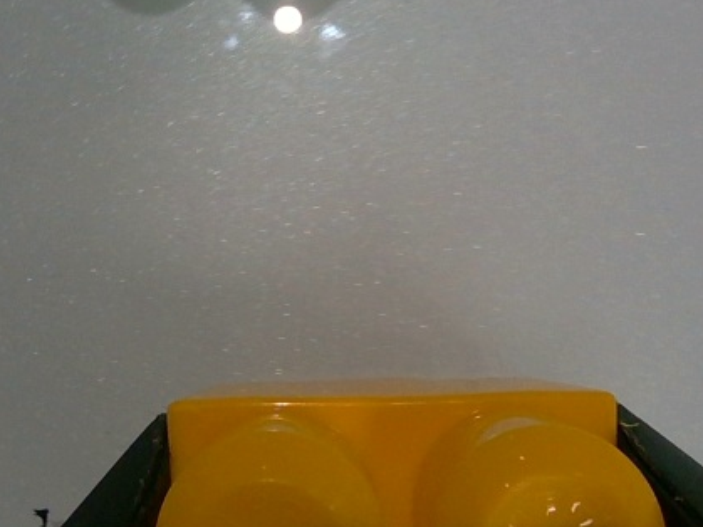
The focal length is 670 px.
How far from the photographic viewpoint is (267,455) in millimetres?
73

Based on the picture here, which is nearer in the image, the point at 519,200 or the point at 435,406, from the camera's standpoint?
the point at 435,406

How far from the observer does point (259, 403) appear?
0.085 m

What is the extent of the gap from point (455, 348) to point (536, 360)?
19mm

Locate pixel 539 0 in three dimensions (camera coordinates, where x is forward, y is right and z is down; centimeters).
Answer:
(16.4, 4.5, -6.3)

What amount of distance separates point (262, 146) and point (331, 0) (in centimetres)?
4.0

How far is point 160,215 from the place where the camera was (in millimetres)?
153

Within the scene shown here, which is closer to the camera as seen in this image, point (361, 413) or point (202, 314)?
point (361, 413)

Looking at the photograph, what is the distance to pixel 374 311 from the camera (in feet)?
0.502

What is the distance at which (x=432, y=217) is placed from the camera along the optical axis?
0.513ft

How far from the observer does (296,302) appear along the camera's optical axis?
0.152 metres

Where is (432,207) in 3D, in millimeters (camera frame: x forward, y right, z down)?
(157, 18, -13)

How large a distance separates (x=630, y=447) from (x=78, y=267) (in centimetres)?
12.0

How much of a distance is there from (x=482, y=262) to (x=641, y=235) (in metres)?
0.038

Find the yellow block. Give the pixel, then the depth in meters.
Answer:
[390,423], 0.086 meters

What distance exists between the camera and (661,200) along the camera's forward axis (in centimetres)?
16.1

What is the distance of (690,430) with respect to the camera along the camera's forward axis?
0.156 meters
